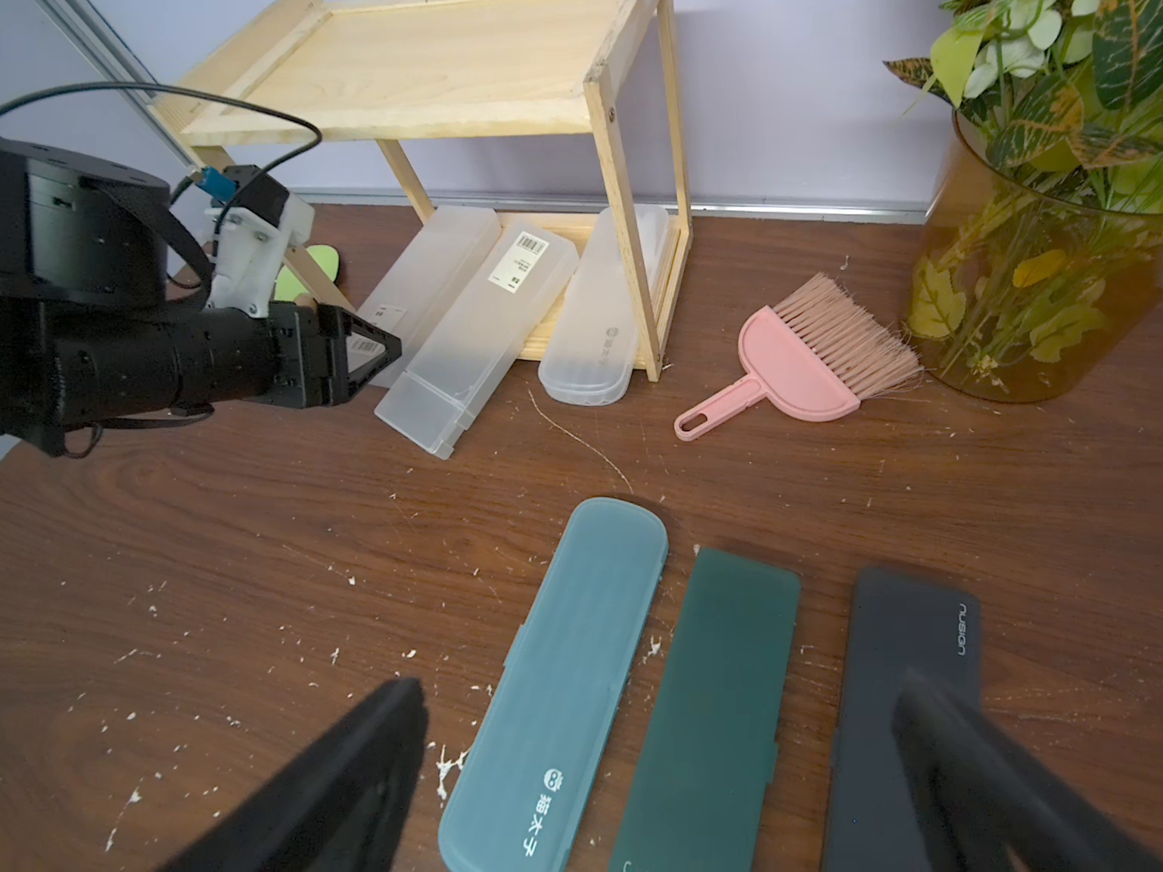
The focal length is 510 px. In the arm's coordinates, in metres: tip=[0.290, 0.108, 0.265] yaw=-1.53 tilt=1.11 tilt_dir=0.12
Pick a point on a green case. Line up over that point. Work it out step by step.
Green case: at (710, 750)
Spot straight below the gripper: (707, 790)
Gap right in the image ≈ 0.003 m
Gap up in the image ≈ 0.017 m
Image right, in the arm's axes = (cos(yaw), sin(yaw)) = (cos(-1.53), sin(-1.53)) = (0.041, -0.999)
Image up, in the arm's axes = (-sin(yaw), cos(yaw)) = (0.999, 0.041)
Move = gap right * image right + gap up * image up = 0.003 * (0.041, -0.999) + 0.017 * (0.999, 0.041) = (0.017, -0.002) m
Target = tip + move = (0.290, 0.108) + (0.017, -0.002) = (0.307, 0.106) m
Distance to move = sqrt(0.017^2 + (-0.002)^2) = 0.017 m
Already lined up (within 0.02 m)? 0.017 < 0.02, so yes
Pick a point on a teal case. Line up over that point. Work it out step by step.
Teal case: at (523, 785)
Spot straight below the gripper: (707, 790)
Gap right in the image ≈ -0.106 m
Gap up in the image ≈ 0.002 m
Image right, in the arm's axes = (cos(yaw), sin(yaw)) = (cos(-1.53), sin(-1.53)) = (0.041, -0.999)
Image up, in the arm's axes = (-sin(yaw), cos(yaw)) = (0.999, 0.041)
Move = gap right * image right + gap up * image up = -0.106 * (0.041, -0.999) + 0.002 * (0.999, 0.041) = (-0.002, 0.106) m
Target = tip + move = (0.290, 0.108) + (-0.002, 0.106) = (0.288, 0.214) m
Distance to move = sqrt((-0.002)^2 + 0.106^2) = 0.106 m
Already lined up (within 0.02 m)? 0.106 >= 0.02, so no
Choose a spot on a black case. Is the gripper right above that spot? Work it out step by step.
Black case: at (912, 621)
Spot straight below the gripper: (707, 790)
Gap right in the image ≈ 0.127 m
Gap up in the image ≈ 0.078 m
Image right, in the arm's axes = (cos(yaw), sin(yaw)) = (cos(-1.53), sin(-1.53)) = (0.041, -0.999)
Image up, in the arm's axes = (-sin(yaw), cos(yaw)) = (0.999, 0.041)
Move = gap right * image right + gap up * image up = 0.127 * (0.041, -0.999) + 0.078 * (0.999, 0.041) = (0.083, -0.124) m
Target = tip + move = (0.290, 0.108) + (0.083, -0.124) = (0.373, -0.016) m
Distance to move = sqrt(0.083^2 + (-0.124)^2) = 0.149 m
Lined up (within 0.02 m)? 0.149 >= 0.02, so no
